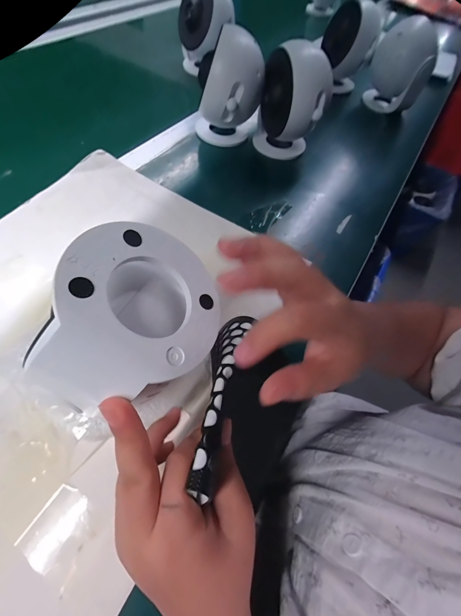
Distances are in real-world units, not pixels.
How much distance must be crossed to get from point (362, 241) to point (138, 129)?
1.428 ft

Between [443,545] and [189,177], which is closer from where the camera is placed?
[443,545]

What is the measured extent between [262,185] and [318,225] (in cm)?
14.0

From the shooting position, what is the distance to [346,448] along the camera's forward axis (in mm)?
239

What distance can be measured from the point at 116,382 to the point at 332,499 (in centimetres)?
19.7

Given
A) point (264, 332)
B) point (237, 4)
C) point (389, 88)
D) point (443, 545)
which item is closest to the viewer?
point (264, 332)

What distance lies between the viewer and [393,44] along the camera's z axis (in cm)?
46.8

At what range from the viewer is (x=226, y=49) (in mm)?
347

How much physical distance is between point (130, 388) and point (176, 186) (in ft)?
1.09

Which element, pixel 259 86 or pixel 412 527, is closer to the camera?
pixel 412 527

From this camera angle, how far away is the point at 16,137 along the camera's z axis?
0.47m

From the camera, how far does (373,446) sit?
217 mm

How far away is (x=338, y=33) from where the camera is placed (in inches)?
19.39

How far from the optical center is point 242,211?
1.532ft

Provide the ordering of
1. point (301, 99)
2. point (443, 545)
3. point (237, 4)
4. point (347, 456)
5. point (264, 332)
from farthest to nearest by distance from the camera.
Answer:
point (237, 4)
point (301, 99)
point (347, 456)
point (443, 545)
point (264, 332)

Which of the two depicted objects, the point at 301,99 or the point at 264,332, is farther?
the point at 301,99

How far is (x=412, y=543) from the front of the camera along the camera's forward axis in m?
0.16

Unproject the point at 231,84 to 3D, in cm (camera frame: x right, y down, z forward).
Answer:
(0.2, -30.8, 36.3)

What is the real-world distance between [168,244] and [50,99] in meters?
0.53

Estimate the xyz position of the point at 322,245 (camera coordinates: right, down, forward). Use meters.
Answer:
(0.128, -0.086, 0.365)

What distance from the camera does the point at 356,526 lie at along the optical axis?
0.604ft

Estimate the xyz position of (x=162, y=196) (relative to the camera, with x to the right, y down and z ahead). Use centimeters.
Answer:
(-9.4, -15.4, 36.3)

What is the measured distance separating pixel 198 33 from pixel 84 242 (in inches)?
23.99
